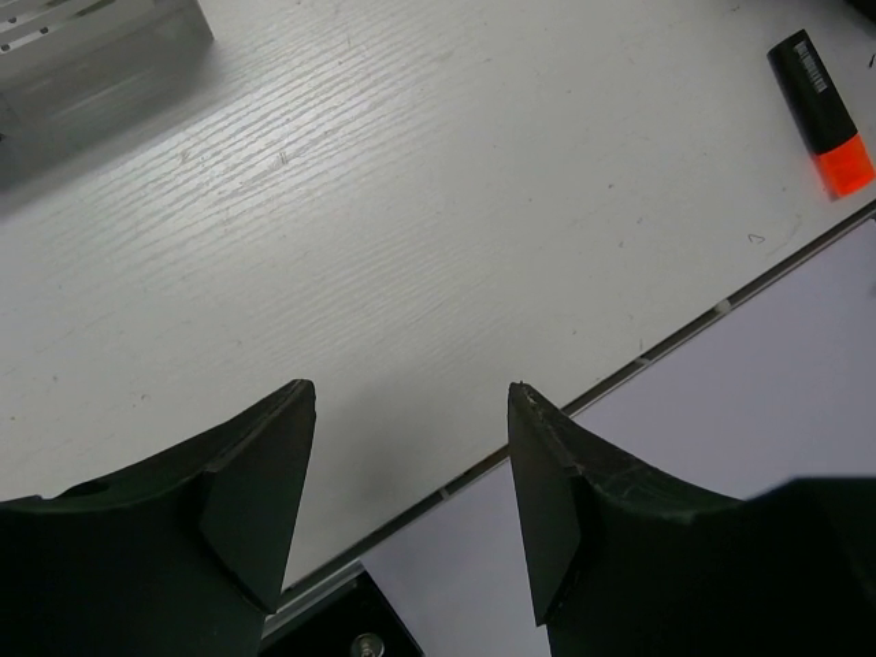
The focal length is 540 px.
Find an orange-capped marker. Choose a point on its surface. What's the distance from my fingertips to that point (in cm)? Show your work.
Where the fingertips would meet: pixel (408, 394), depth ≈ 14.9 cm
Orange-capped marker: pixel (828, 129), depth ≈ 32.9 cm
Ahead = object depth − fingertip depth = 32.9 − 14.9 = 18.0 cm
Right of the fingertips ≈ 25.4 cm
Down from the fingertips ≈ -14.3 cm
Total distance = √(ahead² + right² + down²) = √(18.0² + 25.4² + (-14.3)²) = 34.3 cm
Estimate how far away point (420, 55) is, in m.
0.286
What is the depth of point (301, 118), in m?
0.277
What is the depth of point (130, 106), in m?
0.260
